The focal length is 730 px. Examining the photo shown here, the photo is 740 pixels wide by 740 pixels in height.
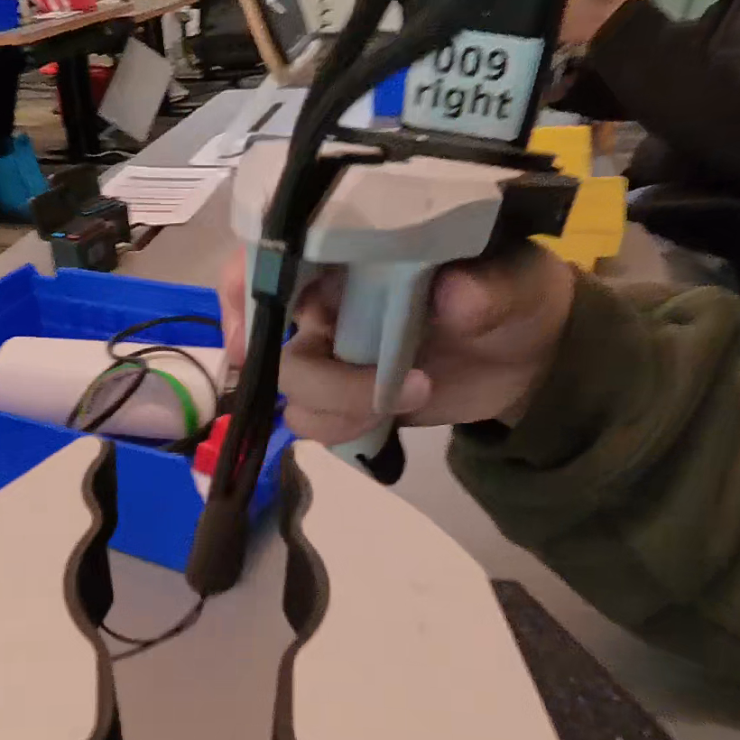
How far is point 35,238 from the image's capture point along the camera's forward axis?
947 mm

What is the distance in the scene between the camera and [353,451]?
259mm

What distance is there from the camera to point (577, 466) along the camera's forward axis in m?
0.308

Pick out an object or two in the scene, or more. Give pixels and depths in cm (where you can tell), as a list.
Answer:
- white roll (78, 378): 52.3 cm
- cord (251, 393)

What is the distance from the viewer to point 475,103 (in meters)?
0.276

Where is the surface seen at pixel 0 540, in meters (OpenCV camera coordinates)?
(-0.050, 0.022, 0.087)

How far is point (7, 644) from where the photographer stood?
0.071 meters

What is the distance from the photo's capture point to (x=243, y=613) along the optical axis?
16.35 inches

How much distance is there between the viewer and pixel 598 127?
112.5 cm

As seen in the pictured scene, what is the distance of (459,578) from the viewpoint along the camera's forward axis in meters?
0.095

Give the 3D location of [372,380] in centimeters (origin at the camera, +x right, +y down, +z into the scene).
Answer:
(-0.2, 0.5, 23.9)
